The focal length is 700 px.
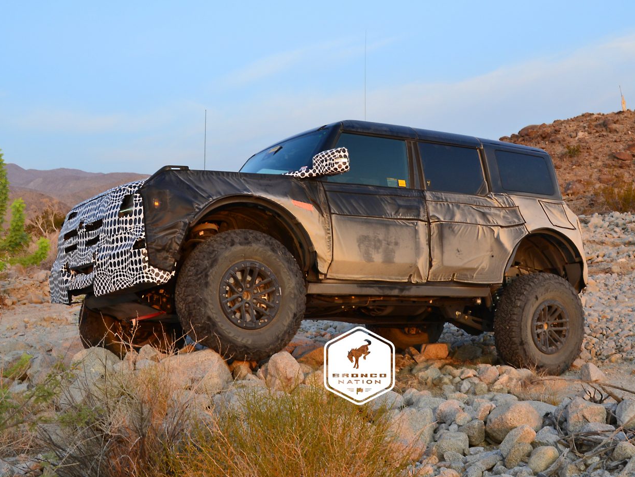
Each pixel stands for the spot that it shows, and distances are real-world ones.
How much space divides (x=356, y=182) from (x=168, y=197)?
1.65 meters

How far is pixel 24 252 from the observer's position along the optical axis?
372 cm

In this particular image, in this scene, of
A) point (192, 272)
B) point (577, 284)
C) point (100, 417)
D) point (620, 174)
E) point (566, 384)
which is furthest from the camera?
point (620, 174)

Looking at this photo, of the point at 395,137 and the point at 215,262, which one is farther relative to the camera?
the point at 395,137

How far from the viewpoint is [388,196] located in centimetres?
581

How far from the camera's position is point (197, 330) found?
4898 mm

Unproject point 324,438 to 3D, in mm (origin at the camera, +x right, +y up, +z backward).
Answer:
(29, -826, -2919)

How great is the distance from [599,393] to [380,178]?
2.49 metres

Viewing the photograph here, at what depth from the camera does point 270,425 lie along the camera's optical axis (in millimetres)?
3027

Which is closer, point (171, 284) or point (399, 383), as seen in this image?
point (171, 284)

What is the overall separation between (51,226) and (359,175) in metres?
15.2

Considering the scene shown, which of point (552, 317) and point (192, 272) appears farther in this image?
point (552, 317)

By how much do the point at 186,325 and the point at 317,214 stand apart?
1.28m

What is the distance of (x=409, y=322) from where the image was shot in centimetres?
706

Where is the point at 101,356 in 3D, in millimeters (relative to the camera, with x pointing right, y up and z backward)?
(-1541, -843, -5091)

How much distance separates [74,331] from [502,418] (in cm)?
653

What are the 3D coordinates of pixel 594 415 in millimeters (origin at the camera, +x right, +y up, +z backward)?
(1577, -1010, -3968)

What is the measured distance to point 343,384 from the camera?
301 centimetres

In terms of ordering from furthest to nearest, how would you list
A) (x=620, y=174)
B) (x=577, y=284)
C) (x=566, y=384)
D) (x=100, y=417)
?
(x=620, y=174)
(x=577, y=284)
(x=566, y=384)
(x=100, y=417)

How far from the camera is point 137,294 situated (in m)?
5.12

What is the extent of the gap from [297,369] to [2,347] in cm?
393

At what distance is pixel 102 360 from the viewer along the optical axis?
4.89m

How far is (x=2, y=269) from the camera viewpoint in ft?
11.7
